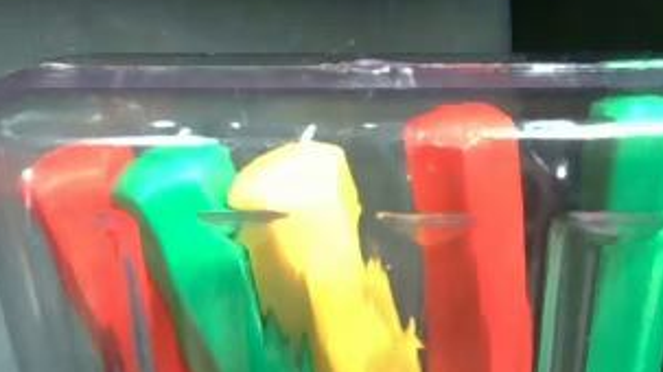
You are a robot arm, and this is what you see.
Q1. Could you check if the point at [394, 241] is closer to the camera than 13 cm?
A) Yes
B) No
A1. A)

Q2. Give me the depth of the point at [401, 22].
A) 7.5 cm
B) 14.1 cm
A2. B)

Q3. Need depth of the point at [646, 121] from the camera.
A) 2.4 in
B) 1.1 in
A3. A)

